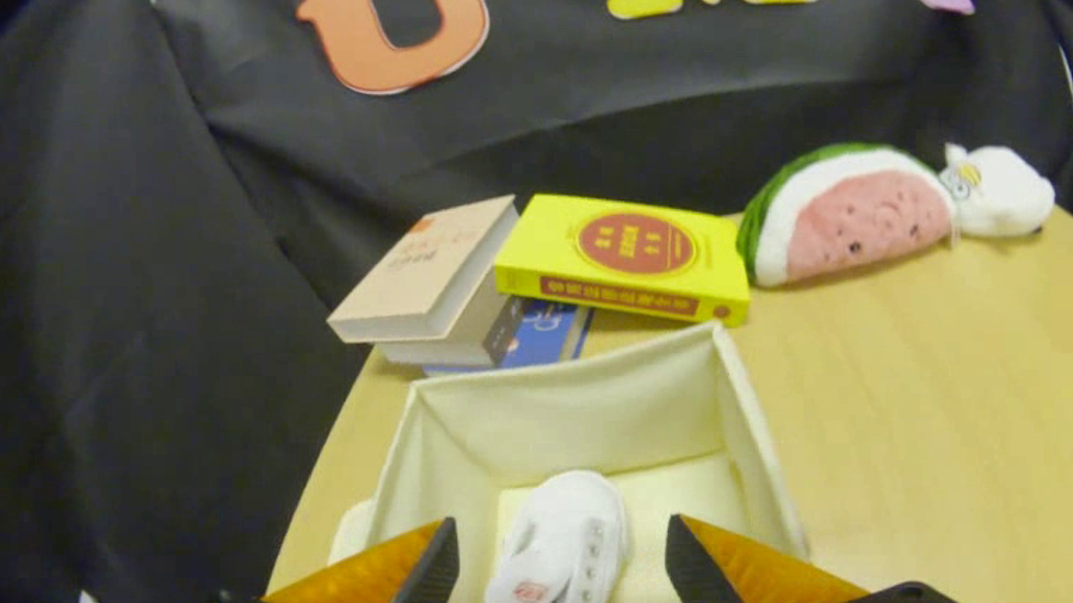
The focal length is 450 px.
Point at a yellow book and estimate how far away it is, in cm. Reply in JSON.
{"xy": [624, 255], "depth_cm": 46.7}
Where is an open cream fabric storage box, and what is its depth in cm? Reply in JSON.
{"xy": [746, 418], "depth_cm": 19.6}
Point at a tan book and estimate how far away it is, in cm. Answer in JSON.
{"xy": [422, 265], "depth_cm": 51.0}
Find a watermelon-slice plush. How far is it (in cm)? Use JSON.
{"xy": [843, 212], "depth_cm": 40.5}
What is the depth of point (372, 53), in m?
0.548
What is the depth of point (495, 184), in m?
0.704
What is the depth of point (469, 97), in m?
0.609
